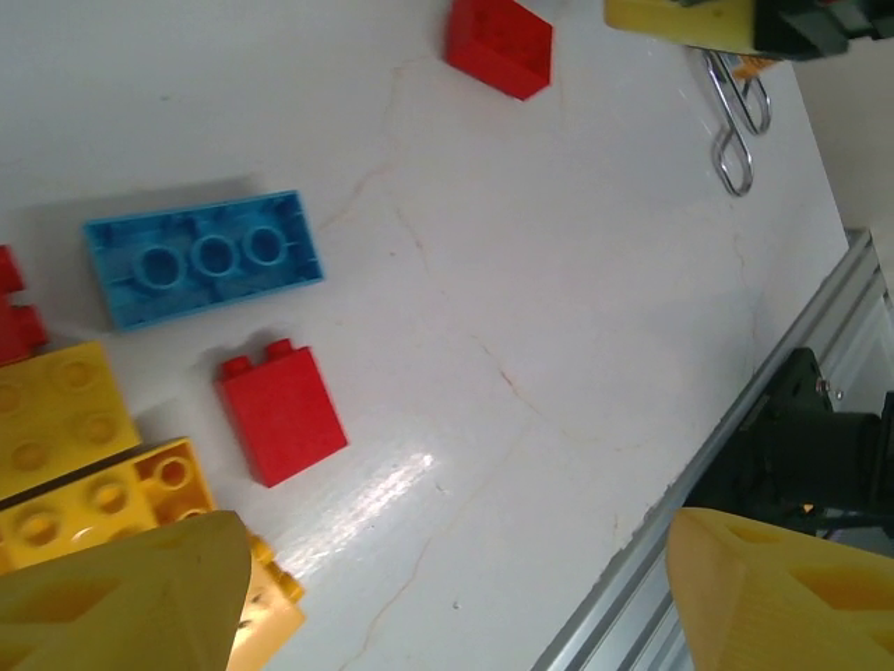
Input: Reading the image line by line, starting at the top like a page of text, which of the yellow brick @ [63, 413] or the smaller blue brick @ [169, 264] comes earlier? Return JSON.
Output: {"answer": "the smaller blue brick"}
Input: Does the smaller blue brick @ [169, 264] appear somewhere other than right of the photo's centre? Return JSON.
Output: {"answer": "yes"}
